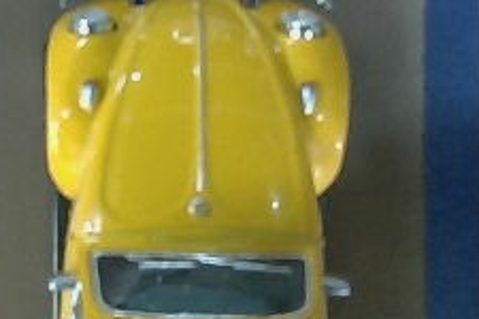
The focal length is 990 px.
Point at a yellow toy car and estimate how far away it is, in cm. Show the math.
Location: (196, 277)
Edge pixels: (60, 274), (322, 274)
Apparent span = 322 - 60 = 262 px
True span ≈ 3.8 cm
Distance = focal length × true span / apparent span = 990 × 3.8 / 262 = 14.4 cm
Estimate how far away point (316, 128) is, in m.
0.155
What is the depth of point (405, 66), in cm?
17.4
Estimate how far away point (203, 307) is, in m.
0.136
